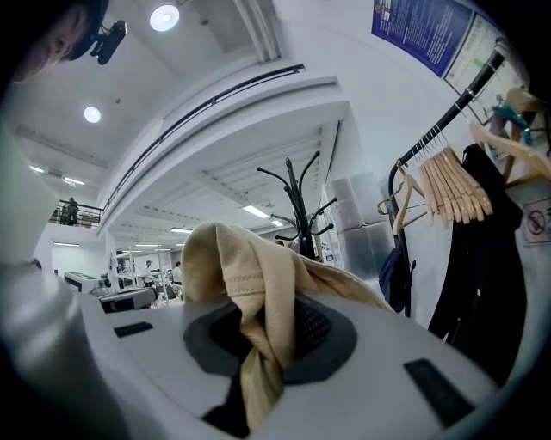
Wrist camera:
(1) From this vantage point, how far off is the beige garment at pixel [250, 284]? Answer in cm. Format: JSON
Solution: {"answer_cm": 7.5}
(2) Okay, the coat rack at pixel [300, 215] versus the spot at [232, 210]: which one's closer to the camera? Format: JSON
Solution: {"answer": "coat rack at pixel [300, 215]"}
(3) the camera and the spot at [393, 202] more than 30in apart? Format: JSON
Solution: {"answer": false}
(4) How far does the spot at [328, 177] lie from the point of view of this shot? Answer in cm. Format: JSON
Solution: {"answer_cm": 224.8}
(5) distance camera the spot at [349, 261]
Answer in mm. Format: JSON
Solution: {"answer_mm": 701}
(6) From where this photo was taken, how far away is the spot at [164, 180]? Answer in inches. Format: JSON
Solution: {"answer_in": 51.9}
